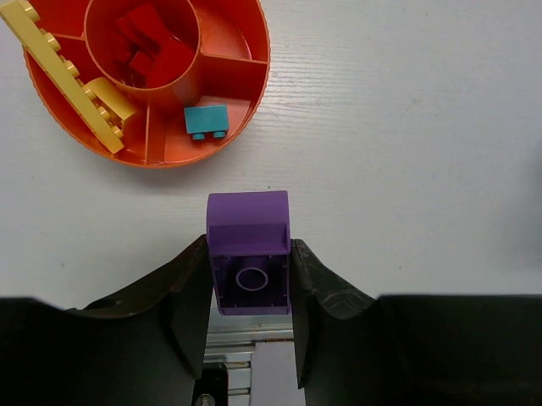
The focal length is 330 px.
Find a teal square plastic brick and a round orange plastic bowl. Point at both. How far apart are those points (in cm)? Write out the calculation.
Teal square plastic brick: at (207, 118), depth: about 24.8 cm
Round orange plastic bowl: at (226, 72), depth: about 23.1 cm
Offset across the image: about 3.2 cm
Depth offset = 24.8 - 23.1 = 1.7 cm
Total distance = sqrt(offset across the image^2 + depth offset^2) = sqrt(3.2^2 + 1.7^2) = 3.6 cm
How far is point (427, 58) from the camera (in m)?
0.329
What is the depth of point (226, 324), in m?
0.335
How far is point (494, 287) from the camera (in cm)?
37.4
